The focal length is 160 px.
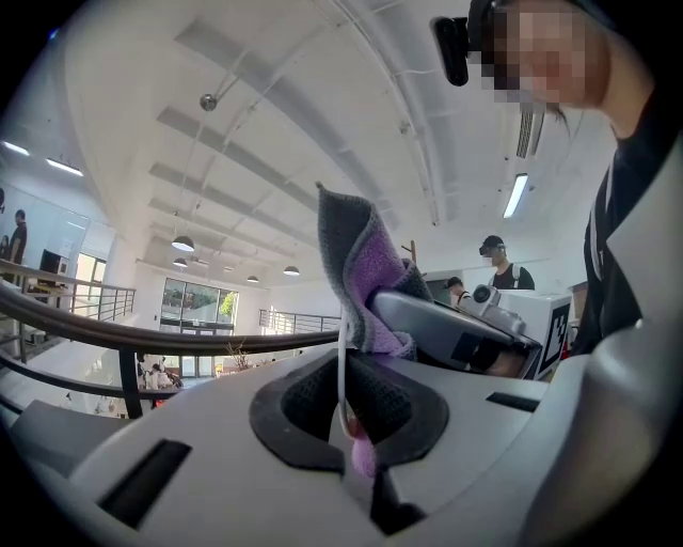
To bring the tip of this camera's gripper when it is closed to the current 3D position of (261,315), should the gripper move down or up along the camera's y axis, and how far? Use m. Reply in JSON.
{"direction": "down", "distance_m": 2.092}

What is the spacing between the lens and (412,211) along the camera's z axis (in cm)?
388.9

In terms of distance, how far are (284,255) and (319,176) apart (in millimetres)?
4021

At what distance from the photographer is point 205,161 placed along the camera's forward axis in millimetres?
2415

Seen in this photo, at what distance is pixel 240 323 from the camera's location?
20.880 ft

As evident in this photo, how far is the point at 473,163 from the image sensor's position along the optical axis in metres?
2.065

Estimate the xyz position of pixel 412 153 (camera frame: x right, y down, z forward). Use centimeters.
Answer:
(107.5, -177.3, 203.2)

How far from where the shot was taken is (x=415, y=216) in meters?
4.088

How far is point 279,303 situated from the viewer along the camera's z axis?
676.2 centimetres

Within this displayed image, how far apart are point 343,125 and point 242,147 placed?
1906 mm

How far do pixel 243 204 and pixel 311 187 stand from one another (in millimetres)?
2076

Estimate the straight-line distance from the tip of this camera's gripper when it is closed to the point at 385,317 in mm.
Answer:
31

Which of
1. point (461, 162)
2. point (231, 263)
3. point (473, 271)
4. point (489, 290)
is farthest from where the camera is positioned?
point (231, 263)

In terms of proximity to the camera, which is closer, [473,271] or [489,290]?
[489,290]

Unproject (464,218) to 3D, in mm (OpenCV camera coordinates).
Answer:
(3205, -1341, 3518)

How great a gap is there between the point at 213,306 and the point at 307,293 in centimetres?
449.7

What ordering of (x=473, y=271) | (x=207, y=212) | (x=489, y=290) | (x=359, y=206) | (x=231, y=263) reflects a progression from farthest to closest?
(x=231, y=263) > (x=207, y=212) > (x=473, y=271) > (x=489, y=290) > (x=359, y=206)

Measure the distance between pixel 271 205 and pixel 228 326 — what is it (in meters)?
5.837

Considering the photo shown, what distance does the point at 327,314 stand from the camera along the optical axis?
213.28 inches

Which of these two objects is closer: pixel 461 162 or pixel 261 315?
pixel 461 162

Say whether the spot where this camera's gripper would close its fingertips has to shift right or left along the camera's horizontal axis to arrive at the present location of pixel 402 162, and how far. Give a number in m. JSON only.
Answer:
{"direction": "right", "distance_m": 1.093}

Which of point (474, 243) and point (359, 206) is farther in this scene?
point (474, 243)

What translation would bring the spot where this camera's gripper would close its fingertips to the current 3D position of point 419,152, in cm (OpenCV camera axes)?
(114.1, -178.3, 182.2)

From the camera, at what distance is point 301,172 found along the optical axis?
9.947ft

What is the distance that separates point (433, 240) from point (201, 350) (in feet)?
15.465

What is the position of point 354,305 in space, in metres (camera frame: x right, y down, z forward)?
(0.009, 0.023, 0.103)

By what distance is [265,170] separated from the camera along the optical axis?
2888 millimetres
